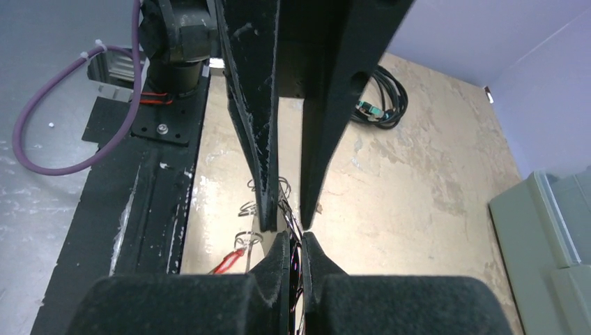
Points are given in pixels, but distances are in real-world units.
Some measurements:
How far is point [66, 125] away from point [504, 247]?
about 0.691 metres

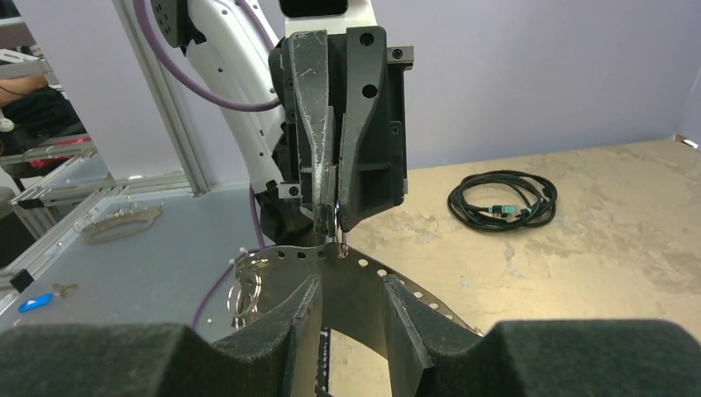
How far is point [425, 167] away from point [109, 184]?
about 0.865 metres

